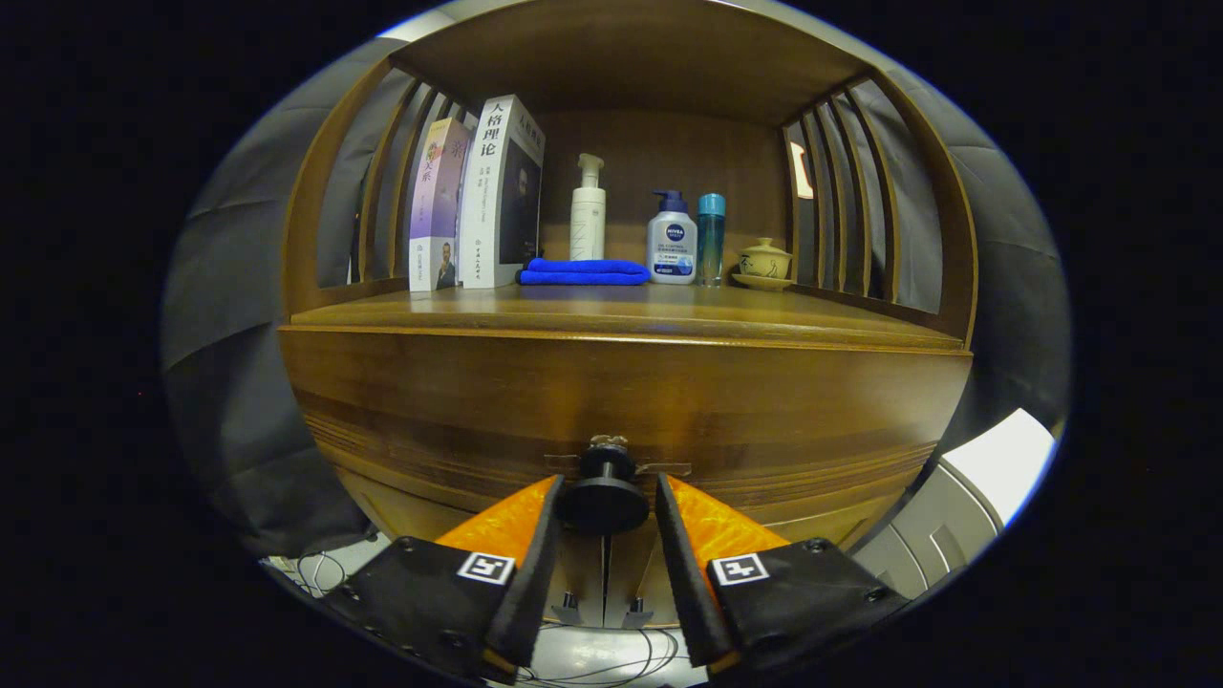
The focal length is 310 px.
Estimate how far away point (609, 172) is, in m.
0.41
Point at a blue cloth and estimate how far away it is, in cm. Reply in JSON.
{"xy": [546, 270], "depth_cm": 30.9}
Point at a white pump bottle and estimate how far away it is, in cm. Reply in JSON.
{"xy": [588, 216], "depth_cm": 34.4}
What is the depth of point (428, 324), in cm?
13.7
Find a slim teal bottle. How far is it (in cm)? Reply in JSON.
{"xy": [711, 206], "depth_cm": 33.8}
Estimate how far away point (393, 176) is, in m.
0.23
